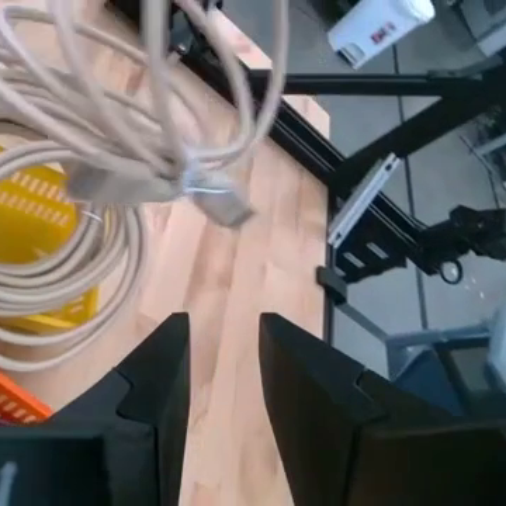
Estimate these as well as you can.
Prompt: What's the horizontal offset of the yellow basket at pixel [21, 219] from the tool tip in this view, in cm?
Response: 13.8 centimetres left

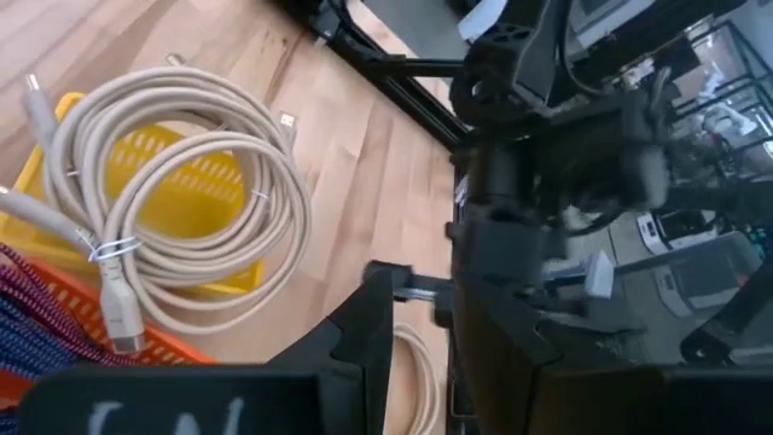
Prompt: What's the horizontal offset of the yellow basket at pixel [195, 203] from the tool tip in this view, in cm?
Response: 18.1 centimetres left

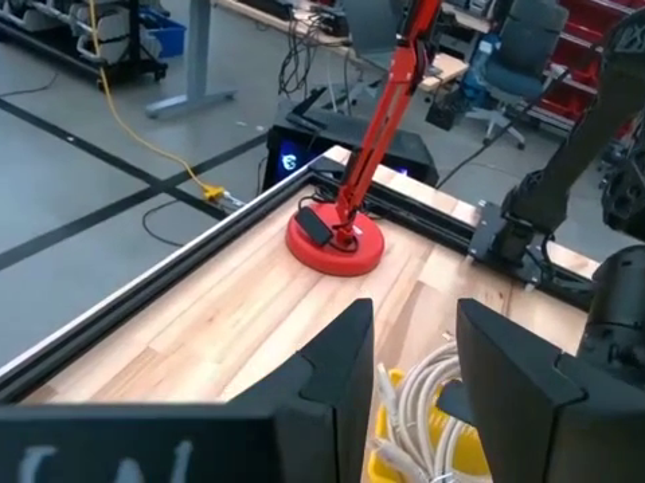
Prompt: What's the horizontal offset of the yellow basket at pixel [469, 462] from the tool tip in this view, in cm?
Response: 7.9 centimetres right

